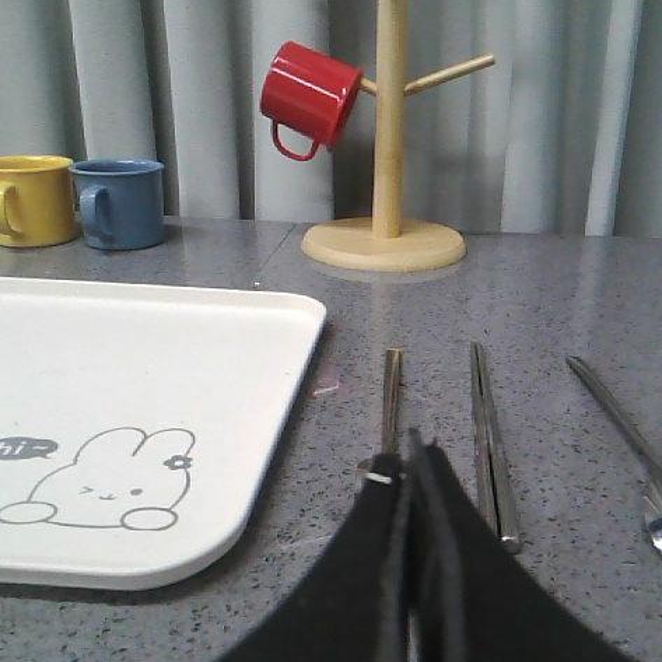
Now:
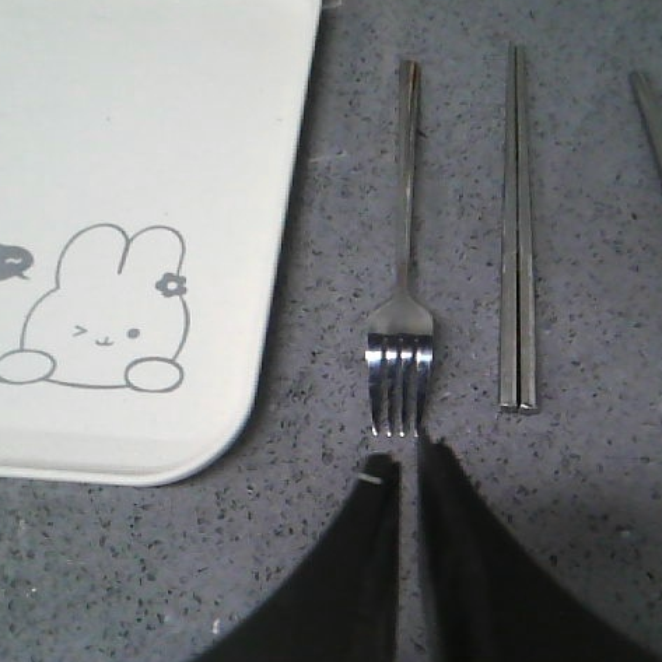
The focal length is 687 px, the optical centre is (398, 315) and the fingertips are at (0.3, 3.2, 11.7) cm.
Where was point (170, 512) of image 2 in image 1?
[141, 625]
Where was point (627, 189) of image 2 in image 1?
[577, 417]
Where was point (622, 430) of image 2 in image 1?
[604, 567]
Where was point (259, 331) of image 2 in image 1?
[255, 485]
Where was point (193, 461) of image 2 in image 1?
[176, 571]
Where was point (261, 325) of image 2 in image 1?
[256, 482]
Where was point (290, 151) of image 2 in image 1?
[294, 387]
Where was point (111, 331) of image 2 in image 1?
[115, 490]
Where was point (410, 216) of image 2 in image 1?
[394, 426]
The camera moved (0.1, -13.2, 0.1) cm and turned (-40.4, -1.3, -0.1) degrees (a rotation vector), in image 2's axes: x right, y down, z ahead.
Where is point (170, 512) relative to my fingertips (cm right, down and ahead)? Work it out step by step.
Same point in image 1: (141, 625)
Lens distortion: small
Corrected for the turn = (141, 625) rotated by (40.4, 1.3, 0.1) degrees = (172, 116)
Shift in y = 116 − 512 = -396 px
Pixels from centre = 116 − 315 = -199 px
Depth = (focal length × move down − pixels from centre × move ahead) / shift = (687 × (-13.2) − (-199) × 0.1) / (-396) = (-9068.4 − (-19.9)) / (-396) = -9048.5 / (-396) = 22.8 cm
Right of the camera = (x − centre x) × depth / focal length = (170 − 398) × 22.8 / 687 = -7.6 cm
Down from the camera = (y − centre y) × depth / focal length = (512 − 315) × 22.8 / 687 = 6.5 cm
From the fingertips = (right, down, depth) − fingertips = (-7.6, 6.5, 22.8) − (0.3, 3.2, 11.7) = (-7.9, 3.3, 11.1) cm
Between the fingers? no
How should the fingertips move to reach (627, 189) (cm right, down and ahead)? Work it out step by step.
Same point in image 1: (577, 417)
Lens distortion: small
Corrected for the turn = (577, 417) rotated by (40.4, 1.3, 0.1) degrees = (626, -114)
Shift in y = -114 − 189 = -303 px
Pixels from centre = -114 − 315 = -429 px
Depth = (focal length × move down − pixels from centre × move ahead) / shift = (687 × (-13.2) − (-429) × 0.1) / (-303) = (-9068.4 − (-42.9)) / (-303) = -9025.5 / (-303) = 29.8 cm
Right of the camera = (x − centre x) × depth / focal length = (627 − 398) × 29.8 / 687 = 9.9 cm
Down from the camera = (y − centre y) × depth / focal length = (189 − 315) × 29.8 / 687 = -5.5 cm
From the fingertips = (right, down, depth) − fingertips = (9.9, -5.5, 29.8) − (0.3, 3.2, 11.7) = (9.6, -8.7, 18.1) cm
Between the fingers? no
